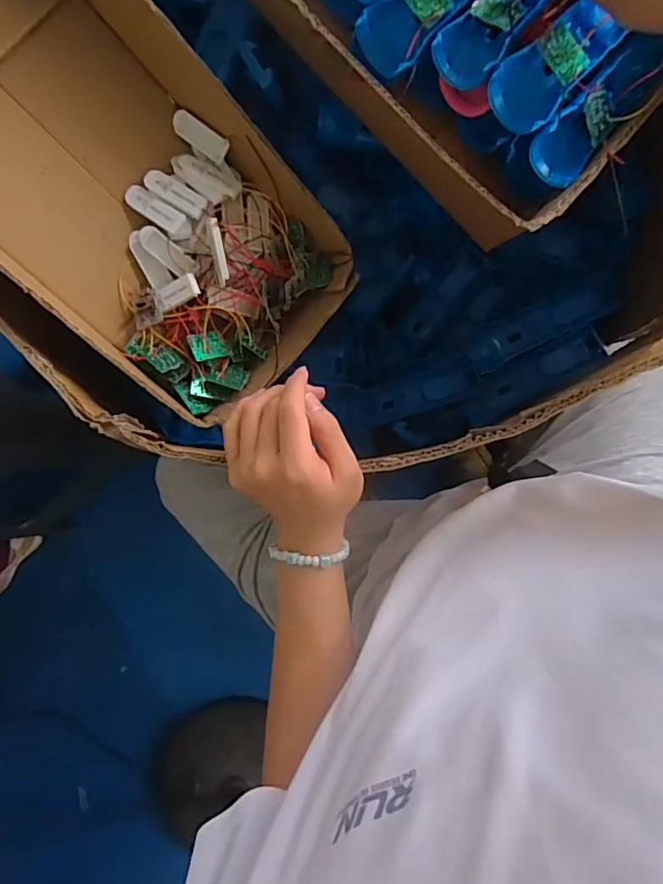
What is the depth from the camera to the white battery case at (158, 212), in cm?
50.8
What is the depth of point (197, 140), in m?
0.489
